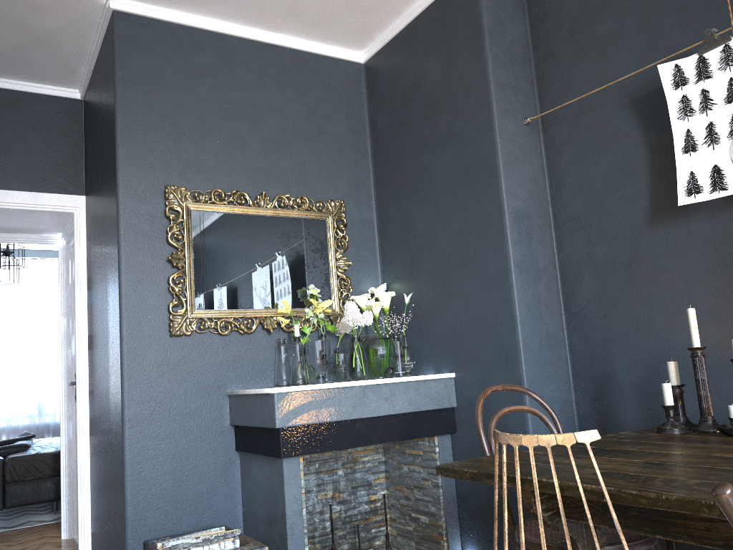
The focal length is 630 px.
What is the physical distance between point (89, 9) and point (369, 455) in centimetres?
283

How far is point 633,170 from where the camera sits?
8.84ft

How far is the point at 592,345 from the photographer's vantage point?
2.87 metres

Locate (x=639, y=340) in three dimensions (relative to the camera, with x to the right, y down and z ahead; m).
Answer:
(1.15, 0.23, 2.67)

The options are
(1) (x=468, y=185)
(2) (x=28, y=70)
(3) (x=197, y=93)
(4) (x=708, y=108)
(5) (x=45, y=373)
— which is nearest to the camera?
(4) (x=708, y=108)

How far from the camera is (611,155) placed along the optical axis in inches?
110

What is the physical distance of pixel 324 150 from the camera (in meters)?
3.78

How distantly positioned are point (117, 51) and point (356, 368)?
79.8 inches

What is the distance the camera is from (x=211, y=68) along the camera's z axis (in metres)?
3.49

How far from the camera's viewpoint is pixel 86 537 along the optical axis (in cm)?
378

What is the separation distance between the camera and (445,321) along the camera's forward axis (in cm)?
331

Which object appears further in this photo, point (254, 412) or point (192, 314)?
point (192, 314)

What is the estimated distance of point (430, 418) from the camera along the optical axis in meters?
3.15

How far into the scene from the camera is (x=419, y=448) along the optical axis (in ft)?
10.9

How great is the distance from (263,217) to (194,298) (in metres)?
0.60

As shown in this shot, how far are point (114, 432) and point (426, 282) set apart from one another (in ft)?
5.79

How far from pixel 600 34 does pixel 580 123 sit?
0.39 meters

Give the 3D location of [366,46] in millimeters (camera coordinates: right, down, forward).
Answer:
(2, -1475, 3931)

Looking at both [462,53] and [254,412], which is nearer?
[254,412]

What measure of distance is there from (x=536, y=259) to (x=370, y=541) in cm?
178

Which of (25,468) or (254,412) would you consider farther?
(25,468)

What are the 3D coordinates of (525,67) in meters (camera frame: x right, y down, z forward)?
(0.79, -1.08, 3.16)

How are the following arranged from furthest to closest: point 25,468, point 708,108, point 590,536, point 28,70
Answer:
point 25,468 → point 28,70 → point 708,108 → point 590,536
